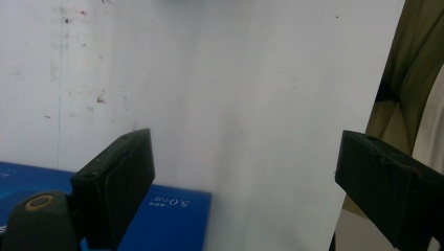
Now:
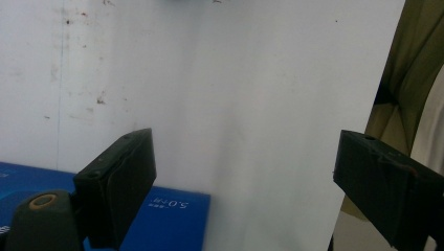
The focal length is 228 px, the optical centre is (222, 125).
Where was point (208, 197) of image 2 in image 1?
[209, 195]
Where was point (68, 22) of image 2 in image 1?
[67, 21]
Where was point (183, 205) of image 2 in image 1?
[184, 204]
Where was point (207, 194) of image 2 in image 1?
[208, 192]
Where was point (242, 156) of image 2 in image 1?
[243, 154]
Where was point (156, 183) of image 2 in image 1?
[156, 182]
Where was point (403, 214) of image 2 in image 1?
on the gripper
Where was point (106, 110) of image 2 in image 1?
[106, 109]
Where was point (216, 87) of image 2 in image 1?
[216, 85]
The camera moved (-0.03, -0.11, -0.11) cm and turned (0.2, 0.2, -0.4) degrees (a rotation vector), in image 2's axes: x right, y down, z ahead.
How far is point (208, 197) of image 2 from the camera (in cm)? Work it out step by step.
In image 1: (209, 195)
Lens distortion: small
Without the rotation = (209, 195) rotated by (-0.2, -0.2, 0.4) degrees = (208, 196)
Shift in y = 196 - 197 = -1 px, too small to triangulate
Estimated depth ≈ 23.0 cm
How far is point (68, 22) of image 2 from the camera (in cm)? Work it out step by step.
In image 1: (67, 21)
Lens distortion: small
Without the rotation = (67, 21) rotated by (-0.2, -0.2, 0.4) degrees = (67, 21)
Shift in x = 67 - 68 = -1 px, too small to triangulate
Estimated depth ≈ 20.6 cm
